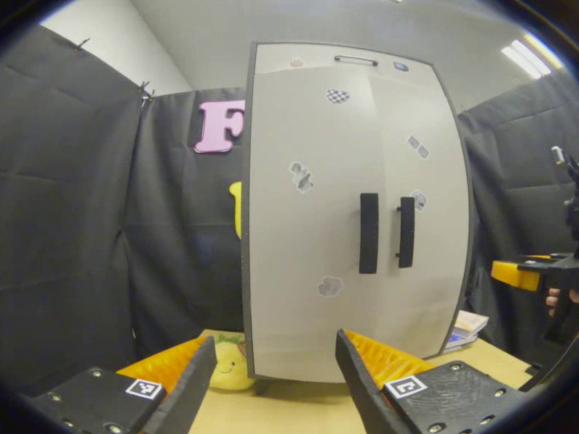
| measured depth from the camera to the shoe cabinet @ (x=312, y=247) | 16.9 inches |
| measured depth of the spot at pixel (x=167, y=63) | 65.7 inches |
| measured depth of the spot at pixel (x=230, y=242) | 39.3 inches |
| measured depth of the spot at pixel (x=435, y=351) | 17.6 inches |
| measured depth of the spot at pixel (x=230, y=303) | 39.6 inches |
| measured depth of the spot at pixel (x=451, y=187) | 17.2 inches |
